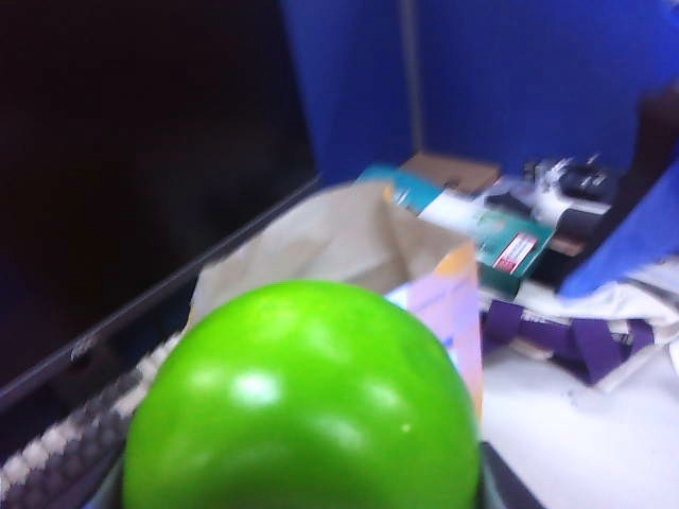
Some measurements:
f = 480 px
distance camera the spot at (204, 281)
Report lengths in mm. 288
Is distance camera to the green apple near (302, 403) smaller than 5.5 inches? Yes.
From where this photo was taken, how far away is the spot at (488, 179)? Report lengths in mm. 824
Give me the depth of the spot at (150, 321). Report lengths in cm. 56.9
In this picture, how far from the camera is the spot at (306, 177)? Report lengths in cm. 56.5
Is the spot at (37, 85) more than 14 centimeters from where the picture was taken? Yes.
